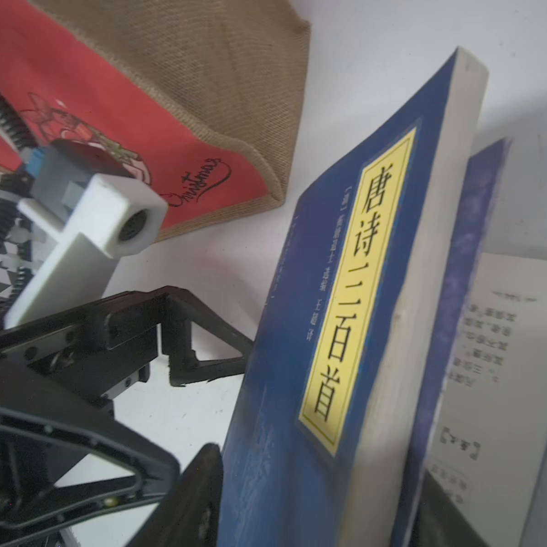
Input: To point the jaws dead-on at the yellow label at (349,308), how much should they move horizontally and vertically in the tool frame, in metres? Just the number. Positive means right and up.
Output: (0.020, 0.042)
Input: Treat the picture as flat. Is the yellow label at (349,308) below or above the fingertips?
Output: above
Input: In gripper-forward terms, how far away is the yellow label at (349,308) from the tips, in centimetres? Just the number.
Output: 1.4
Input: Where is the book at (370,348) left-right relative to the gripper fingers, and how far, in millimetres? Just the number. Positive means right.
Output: 21
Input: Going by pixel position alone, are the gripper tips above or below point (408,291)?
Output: below
